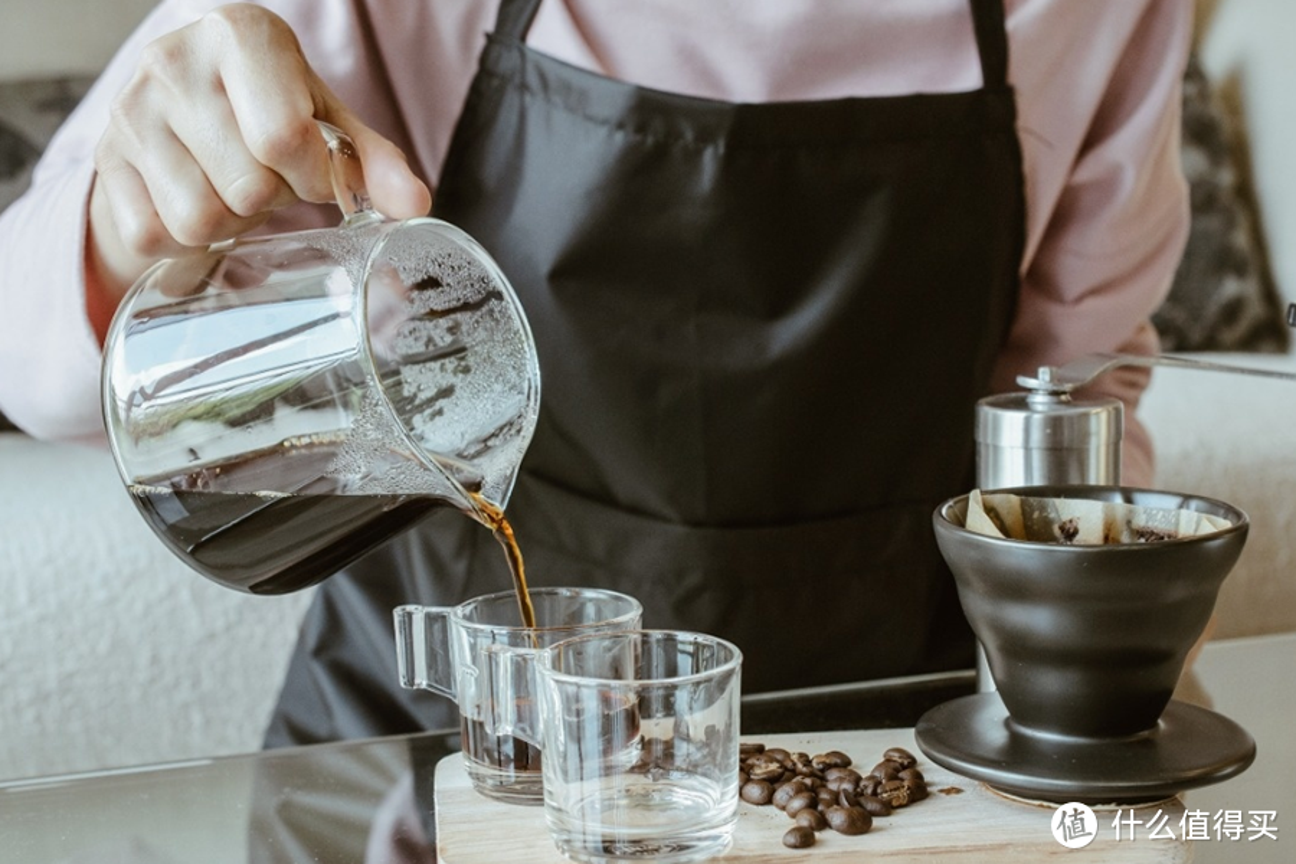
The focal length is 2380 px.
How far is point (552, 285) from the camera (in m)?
1.029
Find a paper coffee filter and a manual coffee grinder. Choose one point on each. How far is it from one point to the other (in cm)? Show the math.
Paper coffee filter: at (1083, 522), depth ≈ 81.3 cm
Manual coffee grinder: at (1044, 447), depth ≈ 87.1 cm
Gap across the image ≈ 2.5 cm
Depth gap = 87.1 − 81.3 = 5.8 cm
Straight-line distance = √(gap across the image² + depth gap²) = √(2.5² + 5.8²) = 6.3 cm
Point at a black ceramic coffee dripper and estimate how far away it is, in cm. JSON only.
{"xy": [1086, 658], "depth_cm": 77.0}
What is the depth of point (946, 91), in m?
1.056
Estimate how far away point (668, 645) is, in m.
0.810
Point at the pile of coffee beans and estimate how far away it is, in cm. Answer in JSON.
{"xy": [827, 788], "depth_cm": 80.8}
